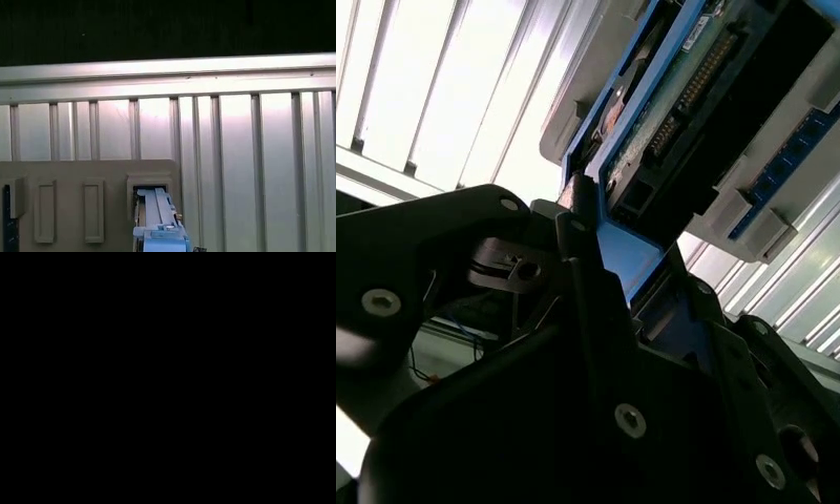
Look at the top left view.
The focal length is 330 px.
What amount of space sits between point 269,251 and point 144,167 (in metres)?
0.148

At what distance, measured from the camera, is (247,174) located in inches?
12.82

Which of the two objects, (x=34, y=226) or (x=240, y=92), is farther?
(x=240, y=92)

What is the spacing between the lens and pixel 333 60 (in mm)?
333

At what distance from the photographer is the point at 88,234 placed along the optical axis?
297 mm

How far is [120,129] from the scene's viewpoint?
31.7 cm

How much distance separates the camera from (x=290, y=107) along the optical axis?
0.331 metres

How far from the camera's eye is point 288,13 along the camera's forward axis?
3.829 ft

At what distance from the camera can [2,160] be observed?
0.307 meters

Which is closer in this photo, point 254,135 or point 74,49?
point 254,135

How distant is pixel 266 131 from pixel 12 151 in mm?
251

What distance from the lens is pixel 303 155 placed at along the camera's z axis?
33.0 cm

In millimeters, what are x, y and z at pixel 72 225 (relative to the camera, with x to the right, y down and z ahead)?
(-91, 94, 301)

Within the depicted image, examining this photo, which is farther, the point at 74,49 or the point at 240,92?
the point at 74,49

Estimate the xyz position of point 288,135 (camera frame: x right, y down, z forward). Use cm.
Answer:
(11.7, 1.0, 33.0)

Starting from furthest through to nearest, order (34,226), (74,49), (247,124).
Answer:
(74,49) > (247,124) > (34,226)

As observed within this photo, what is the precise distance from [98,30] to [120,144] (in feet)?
2.951

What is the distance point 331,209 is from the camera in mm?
330

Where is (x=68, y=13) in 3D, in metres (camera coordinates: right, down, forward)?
(-0.346, -0.392, 1.118)

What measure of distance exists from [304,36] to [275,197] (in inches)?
38.95

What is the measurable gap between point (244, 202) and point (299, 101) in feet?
0.370

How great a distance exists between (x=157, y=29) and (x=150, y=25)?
0.097 feet

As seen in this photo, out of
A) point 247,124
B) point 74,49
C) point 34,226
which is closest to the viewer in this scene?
point 34,226
